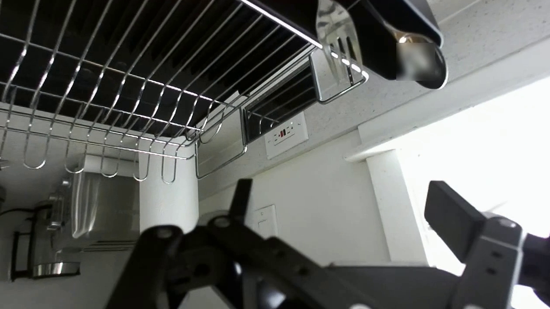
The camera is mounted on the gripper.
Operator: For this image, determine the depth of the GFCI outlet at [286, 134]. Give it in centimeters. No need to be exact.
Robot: 72 centimeters
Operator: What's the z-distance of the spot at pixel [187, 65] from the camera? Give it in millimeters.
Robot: 407 millimeters
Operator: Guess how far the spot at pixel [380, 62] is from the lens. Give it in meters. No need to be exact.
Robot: 0.28 meters
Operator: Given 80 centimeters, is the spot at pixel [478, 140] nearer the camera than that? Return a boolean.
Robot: True
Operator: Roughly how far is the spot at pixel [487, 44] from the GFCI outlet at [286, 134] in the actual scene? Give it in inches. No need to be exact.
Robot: 16 inches
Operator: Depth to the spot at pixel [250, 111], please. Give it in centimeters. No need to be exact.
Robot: 52 centimeters
